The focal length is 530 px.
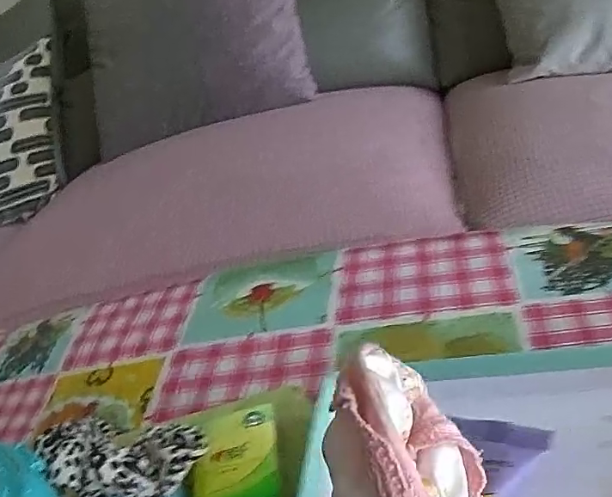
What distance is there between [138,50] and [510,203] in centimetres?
68.2

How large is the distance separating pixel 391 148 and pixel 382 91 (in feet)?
0.969

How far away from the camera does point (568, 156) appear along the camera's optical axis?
48.8cm

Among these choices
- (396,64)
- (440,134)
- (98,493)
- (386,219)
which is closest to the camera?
(98,493)

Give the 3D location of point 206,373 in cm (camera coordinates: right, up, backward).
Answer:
(-6.8, -8.1, -34.8)

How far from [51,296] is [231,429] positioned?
1.323 ft

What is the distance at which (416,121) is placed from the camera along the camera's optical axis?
72.6cm

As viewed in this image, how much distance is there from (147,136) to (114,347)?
0.586 metres

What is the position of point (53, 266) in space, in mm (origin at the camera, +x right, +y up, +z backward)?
(-324, -3, -631)

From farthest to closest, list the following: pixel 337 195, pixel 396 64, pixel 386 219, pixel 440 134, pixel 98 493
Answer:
pixel 396 64 > pixel 440 134 > pixel 337 195 > pixel 386 219 > pixel 98 493

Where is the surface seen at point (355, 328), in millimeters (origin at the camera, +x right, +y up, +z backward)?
(32, -52, -339)

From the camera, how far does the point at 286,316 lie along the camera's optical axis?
37.1 centimetres

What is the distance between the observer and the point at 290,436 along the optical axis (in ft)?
0.896

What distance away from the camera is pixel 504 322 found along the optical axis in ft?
1.006

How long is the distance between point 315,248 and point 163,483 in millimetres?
275

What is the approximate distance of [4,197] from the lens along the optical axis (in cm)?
95.9

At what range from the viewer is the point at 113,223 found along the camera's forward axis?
66.4 centimetres

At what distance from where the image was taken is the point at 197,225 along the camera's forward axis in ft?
1.853

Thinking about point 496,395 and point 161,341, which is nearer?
point 496,395

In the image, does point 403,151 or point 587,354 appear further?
point 403,151

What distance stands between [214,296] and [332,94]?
22.35 inches

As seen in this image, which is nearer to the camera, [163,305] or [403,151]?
[163,305]

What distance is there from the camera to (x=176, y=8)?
2.650ft
